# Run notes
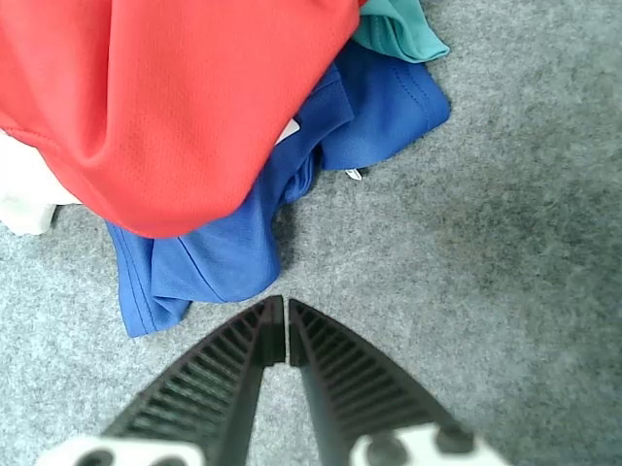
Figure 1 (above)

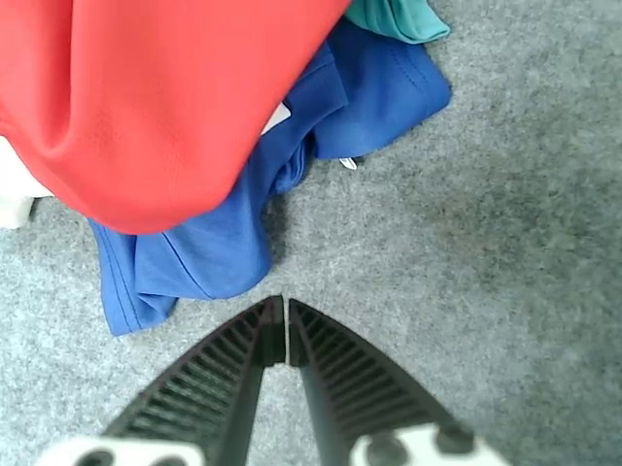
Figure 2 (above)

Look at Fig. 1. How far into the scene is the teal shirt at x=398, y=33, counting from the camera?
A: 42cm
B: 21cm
B: 21cm
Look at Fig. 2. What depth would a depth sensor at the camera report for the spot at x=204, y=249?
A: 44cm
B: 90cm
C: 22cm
C: 22cm
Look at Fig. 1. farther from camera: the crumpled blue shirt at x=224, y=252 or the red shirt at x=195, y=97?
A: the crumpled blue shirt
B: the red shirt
A: the crumpled blue shirt
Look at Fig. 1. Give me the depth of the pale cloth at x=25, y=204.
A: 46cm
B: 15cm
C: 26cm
C: 26cm
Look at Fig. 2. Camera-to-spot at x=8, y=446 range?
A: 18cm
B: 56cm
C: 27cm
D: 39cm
C: 27cm
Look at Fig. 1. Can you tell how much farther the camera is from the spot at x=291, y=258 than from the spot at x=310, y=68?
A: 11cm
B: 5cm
A: 11cm
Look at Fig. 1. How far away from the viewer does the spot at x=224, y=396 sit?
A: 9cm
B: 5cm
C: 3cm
A: 9cm
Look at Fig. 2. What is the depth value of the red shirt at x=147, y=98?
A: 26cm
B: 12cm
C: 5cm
B: 12cm
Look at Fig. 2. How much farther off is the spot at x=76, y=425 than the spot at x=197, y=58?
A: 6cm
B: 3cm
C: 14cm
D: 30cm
C: 14cm
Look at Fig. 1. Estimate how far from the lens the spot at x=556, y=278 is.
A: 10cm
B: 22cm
B: 22cm
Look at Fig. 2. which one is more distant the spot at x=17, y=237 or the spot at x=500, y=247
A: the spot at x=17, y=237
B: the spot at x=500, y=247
A: the spot at x=17, y=237
